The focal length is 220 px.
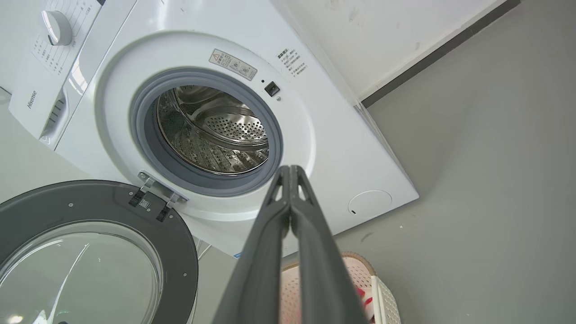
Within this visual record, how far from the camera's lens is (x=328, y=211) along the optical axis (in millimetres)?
617

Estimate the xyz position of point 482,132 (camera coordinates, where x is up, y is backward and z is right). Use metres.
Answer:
(0.078, -0.601, 0.547)

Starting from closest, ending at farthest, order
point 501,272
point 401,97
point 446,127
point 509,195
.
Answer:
point 501,272 < point 509,195 < point 446,127 < point 401,97

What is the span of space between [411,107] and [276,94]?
668mm

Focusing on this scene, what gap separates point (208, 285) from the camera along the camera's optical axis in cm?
105.7

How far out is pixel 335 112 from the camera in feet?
1.42

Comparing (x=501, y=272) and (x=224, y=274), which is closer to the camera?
(x=501, y=272)

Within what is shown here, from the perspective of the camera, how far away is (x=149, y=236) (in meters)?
0.54

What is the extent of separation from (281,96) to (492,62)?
0.79 meters

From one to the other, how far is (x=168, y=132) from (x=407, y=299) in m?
0.73

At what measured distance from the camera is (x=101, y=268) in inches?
18.34

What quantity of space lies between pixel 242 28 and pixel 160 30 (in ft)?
0.45

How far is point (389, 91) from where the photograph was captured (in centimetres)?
99.8

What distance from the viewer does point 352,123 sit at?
44.5 centimetres

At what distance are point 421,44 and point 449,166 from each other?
568mm

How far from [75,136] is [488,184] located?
971mm

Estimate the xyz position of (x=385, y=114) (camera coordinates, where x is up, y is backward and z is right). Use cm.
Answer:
(19.5, -93.4, 42.1)

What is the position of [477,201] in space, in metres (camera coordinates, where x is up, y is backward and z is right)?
(-0.097, -0.509, 0.452)

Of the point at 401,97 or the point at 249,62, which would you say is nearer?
the point at 249,62

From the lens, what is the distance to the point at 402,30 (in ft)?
2.81

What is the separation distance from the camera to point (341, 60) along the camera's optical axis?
94.0 cm

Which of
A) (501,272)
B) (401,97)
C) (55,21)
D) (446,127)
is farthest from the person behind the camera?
(401,97)
